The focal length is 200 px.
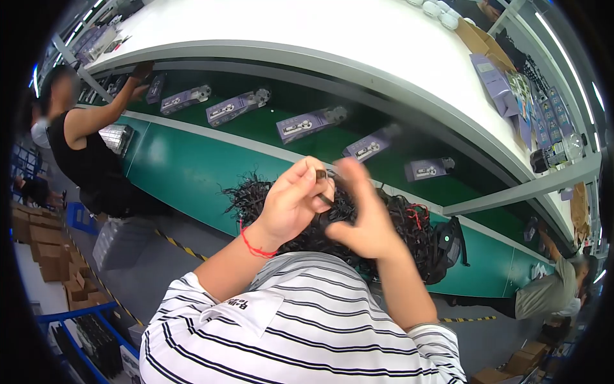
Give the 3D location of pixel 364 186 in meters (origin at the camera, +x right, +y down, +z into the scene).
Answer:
(0.084, -0.008, 0.281)

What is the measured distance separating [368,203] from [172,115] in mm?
1081

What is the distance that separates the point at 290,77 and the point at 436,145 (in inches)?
29.14

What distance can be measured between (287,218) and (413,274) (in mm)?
251

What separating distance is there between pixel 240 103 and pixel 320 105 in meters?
0.362

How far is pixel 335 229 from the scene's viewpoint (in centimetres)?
25.5

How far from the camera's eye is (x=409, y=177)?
2.458 ft

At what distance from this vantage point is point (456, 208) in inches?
28.16

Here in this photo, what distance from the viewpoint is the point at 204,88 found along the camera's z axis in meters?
0.814

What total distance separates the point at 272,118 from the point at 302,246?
56.5cm

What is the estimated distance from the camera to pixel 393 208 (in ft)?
2.211

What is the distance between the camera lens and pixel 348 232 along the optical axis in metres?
0.263

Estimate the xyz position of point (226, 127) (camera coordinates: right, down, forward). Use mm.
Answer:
(-362, -287, 800)

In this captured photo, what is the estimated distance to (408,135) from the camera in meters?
0.743

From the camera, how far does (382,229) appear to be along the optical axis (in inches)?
11.00

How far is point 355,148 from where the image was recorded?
2.376ft

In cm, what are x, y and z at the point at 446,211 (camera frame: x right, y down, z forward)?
(63.4, 8.5, 73.1)
